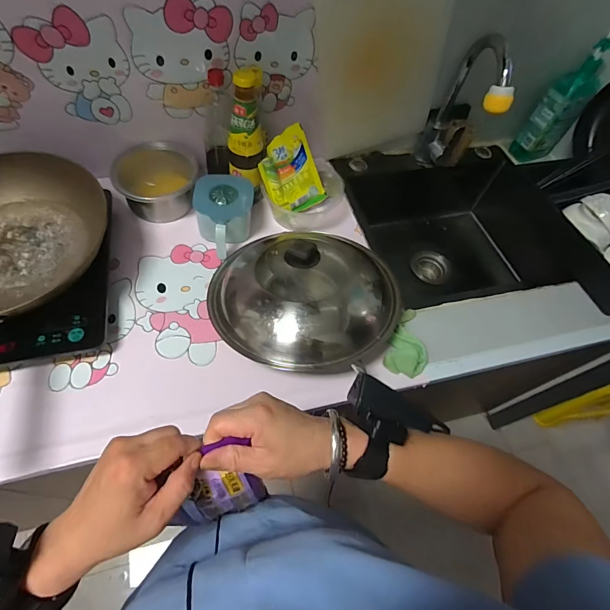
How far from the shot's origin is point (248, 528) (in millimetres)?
368

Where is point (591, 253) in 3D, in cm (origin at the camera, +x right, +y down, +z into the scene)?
(53.4, -10.2, 72.1)

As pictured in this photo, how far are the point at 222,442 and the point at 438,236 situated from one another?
2.984 feet

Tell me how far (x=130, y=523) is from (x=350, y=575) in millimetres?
153

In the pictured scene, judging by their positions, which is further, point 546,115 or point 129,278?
point 546,115

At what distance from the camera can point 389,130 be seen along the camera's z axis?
81.7cm

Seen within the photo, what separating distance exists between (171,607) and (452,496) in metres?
0.238

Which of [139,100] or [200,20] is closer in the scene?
[200,20]

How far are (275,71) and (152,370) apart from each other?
582 millimetres

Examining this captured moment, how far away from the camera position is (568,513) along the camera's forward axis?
325mm

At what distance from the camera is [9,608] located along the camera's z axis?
245 mm

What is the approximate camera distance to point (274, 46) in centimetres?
61.7

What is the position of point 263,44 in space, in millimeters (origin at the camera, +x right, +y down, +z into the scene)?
(-74, -468, 609)

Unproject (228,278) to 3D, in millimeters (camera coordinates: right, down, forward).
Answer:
(-135, -50, 632)

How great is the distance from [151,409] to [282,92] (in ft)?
2.051

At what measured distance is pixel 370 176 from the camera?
108.2cm

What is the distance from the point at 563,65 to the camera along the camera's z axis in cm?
82.3

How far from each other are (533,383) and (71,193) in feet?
4.367

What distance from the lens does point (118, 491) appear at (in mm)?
265

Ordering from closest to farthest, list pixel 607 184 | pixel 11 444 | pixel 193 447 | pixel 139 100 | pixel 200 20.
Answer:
1. pixel 193 447
2. pixel 11 444
3. pixel 200 20
4. pixel 139 100
5. pixel 607 184

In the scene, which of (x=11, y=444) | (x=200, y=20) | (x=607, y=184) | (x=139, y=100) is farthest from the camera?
(x=607, y=184)

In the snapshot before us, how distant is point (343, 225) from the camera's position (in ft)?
2.524
